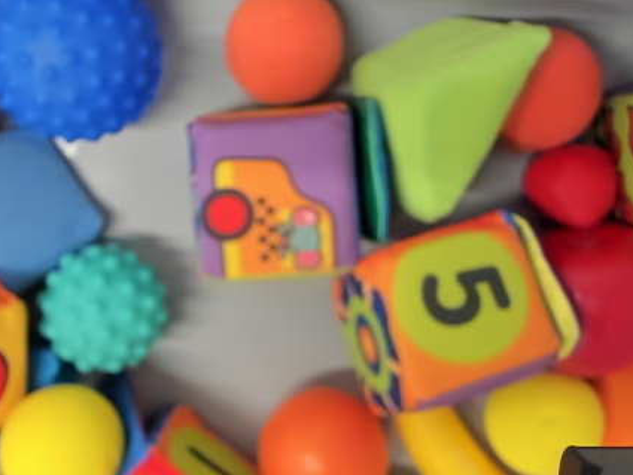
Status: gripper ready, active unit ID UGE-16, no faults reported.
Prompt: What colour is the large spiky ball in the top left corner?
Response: Bright blue

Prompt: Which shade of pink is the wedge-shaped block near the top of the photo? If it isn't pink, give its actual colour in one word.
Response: Green

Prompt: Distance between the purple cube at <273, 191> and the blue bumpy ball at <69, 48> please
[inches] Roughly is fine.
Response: 4

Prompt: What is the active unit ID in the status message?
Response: UGE-16

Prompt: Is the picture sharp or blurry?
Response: Somewhat blurry

